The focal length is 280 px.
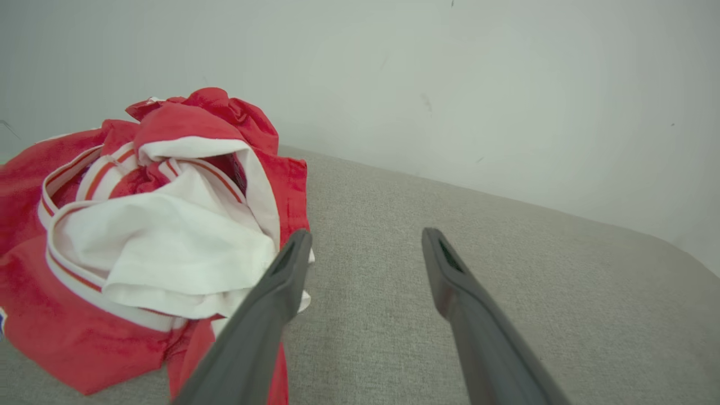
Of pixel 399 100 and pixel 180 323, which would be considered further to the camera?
pixel 399 100

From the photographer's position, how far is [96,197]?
144 millimetres

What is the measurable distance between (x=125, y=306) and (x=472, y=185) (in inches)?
25.26

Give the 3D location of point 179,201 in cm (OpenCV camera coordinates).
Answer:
(-8.9, 0.2, 13.6)

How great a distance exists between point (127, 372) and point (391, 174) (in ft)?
1.06

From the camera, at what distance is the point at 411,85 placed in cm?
51.5

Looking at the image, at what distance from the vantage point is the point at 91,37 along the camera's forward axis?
1.535 feet

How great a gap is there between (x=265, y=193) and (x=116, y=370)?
0.394 ft

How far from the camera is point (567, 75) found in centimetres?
50.3

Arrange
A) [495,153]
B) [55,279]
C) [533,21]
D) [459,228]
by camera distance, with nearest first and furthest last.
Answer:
[55,279], [459,228], [533,21], [495,153]

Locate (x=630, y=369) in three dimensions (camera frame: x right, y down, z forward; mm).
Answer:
(218, 138, 205)

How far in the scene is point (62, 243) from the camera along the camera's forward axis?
0.12 meters

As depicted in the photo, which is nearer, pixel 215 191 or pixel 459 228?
pixel 215 191

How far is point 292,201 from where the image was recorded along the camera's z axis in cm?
27.4

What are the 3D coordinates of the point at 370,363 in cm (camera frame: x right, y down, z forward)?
(0.8, 10.5, 17.3)

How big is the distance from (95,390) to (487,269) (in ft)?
0.94

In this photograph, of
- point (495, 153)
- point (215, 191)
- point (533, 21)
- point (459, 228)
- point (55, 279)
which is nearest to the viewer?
point (55, 279)

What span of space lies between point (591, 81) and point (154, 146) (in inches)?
27.22

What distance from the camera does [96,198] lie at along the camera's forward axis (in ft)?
0.47

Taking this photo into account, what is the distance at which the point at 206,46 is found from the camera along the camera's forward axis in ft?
1.57

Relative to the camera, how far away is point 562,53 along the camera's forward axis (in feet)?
1.57

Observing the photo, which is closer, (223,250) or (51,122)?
(223,250)

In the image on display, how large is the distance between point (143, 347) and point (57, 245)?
0.06 m
